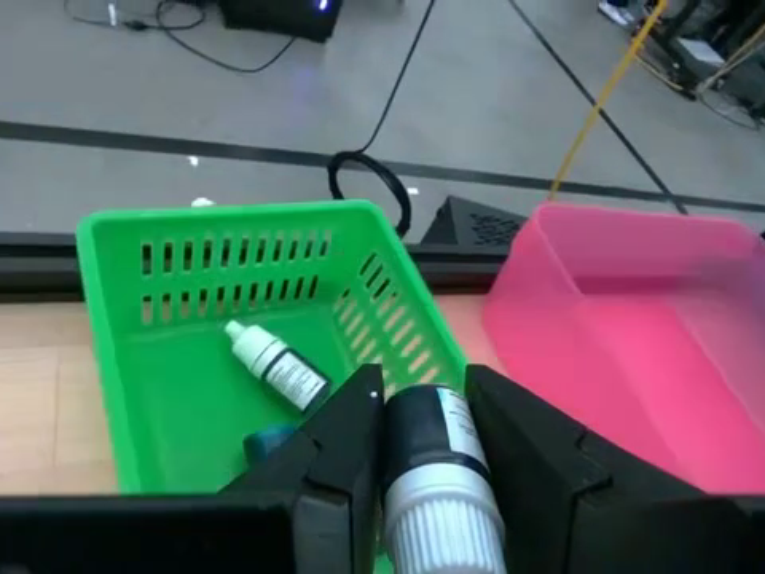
**Can u tell how long the white bottle at (278, 365) is
Roughly is fine.**
2 inches.

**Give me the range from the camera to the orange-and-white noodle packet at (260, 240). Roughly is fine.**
This image doesn't seem to have an orange-and-white noodle packet in it.

**Check whether the camera can see a white ribbed cap.**
Yes.

